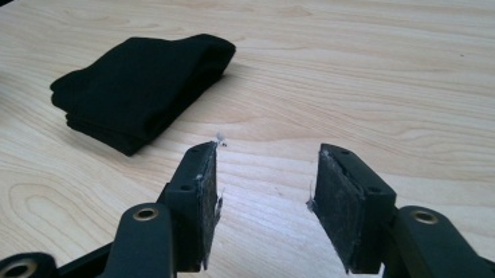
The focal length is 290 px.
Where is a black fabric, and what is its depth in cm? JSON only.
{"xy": [122, 98], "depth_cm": 20.3}
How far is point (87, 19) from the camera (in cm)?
38.7
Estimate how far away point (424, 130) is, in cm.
18.1
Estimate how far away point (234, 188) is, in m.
0.174
